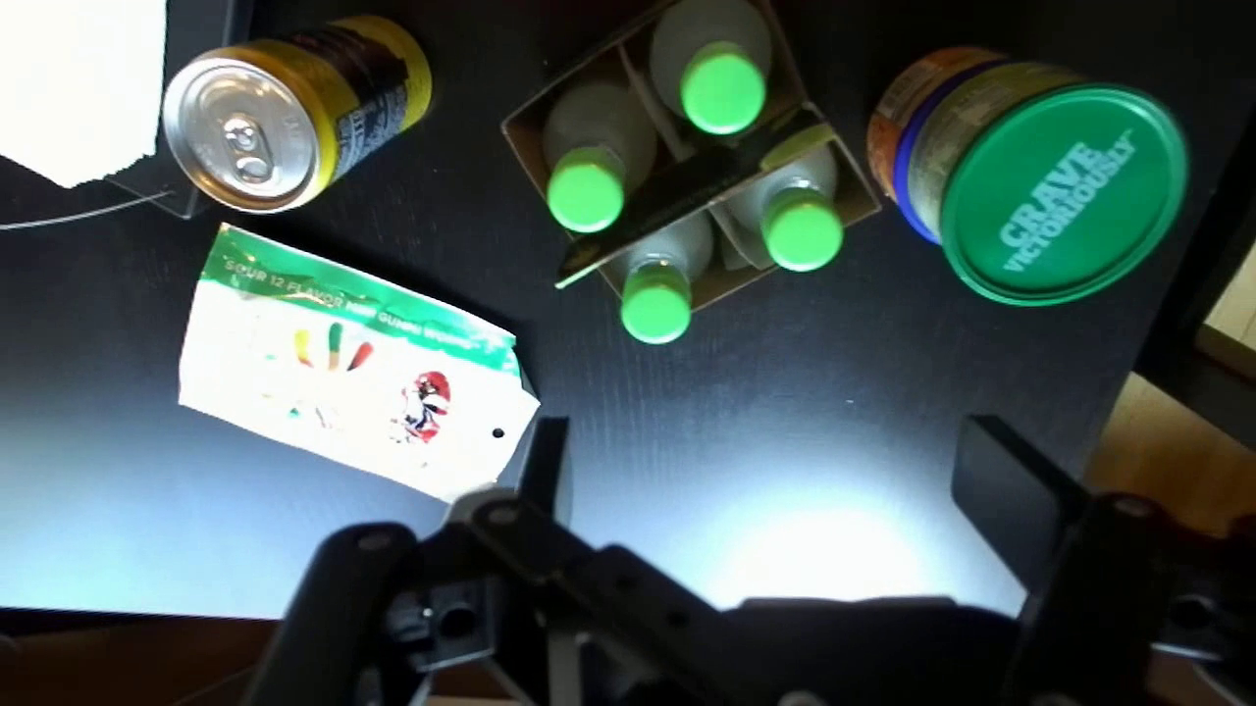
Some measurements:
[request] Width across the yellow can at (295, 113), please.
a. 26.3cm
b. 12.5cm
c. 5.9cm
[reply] c
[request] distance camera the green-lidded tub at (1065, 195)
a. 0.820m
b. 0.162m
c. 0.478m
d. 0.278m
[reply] d
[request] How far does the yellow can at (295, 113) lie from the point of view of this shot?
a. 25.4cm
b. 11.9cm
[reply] a
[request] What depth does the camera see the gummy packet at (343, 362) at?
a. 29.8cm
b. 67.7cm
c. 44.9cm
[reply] c
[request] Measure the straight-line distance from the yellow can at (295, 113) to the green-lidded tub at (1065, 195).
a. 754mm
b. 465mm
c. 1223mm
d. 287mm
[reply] d
